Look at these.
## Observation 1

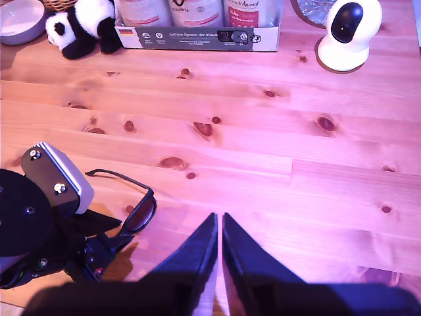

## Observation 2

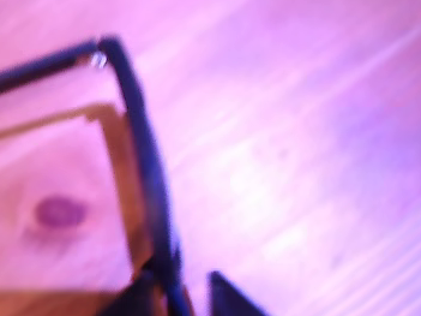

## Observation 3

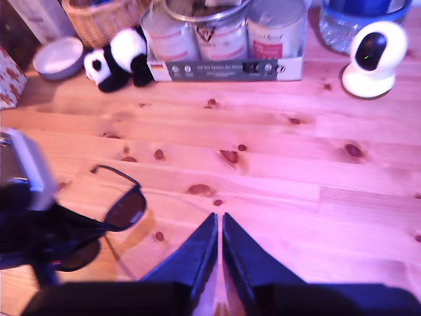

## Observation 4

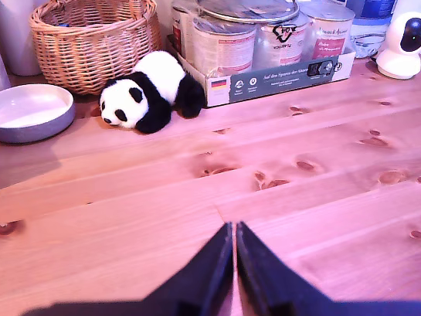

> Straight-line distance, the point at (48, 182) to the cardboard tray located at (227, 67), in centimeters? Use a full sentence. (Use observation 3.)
The straight-line distance between the point at (48, 182) and the cardboard tray located at (227, 67) is 43.5 centimeters.
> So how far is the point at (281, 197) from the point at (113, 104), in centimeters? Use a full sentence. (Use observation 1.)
Taking depth into account, the point at (281, 197) and the point at (113, 104) are 34.0 centimeters apart.
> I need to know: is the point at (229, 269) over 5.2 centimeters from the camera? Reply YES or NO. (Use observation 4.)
YES
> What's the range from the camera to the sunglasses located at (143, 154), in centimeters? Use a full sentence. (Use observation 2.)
Along the camera's viewing axis, the sunglasses located at (143, 154) are 17.6 centimeters out.
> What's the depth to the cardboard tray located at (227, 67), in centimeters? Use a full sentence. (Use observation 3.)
From where the picture was taken, the cardboard tray located at (227, 67) is about 58.2 centimeters away.
